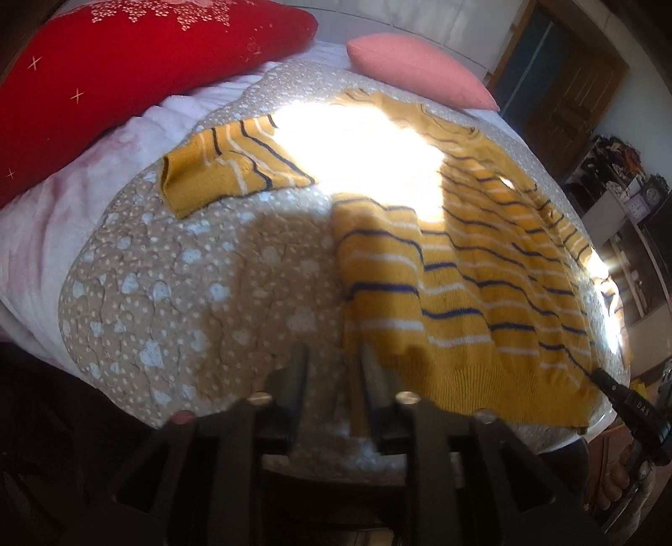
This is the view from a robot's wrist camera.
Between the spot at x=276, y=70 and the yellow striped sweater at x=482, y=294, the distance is 55.4 cm.
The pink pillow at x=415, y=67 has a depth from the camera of 44.0 cm.
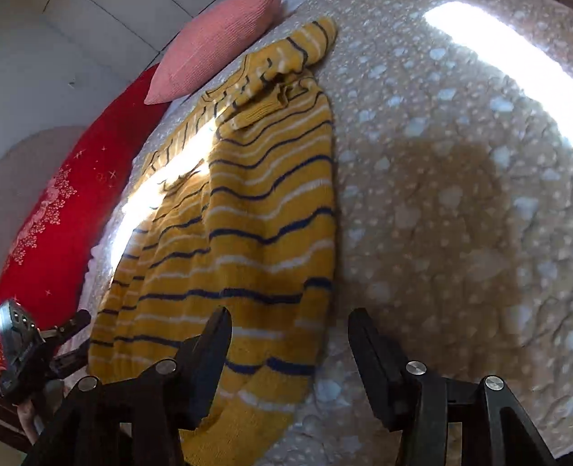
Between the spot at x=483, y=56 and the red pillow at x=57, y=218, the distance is 80.5 cm.
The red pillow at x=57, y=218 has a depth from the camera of 51.2 cm.
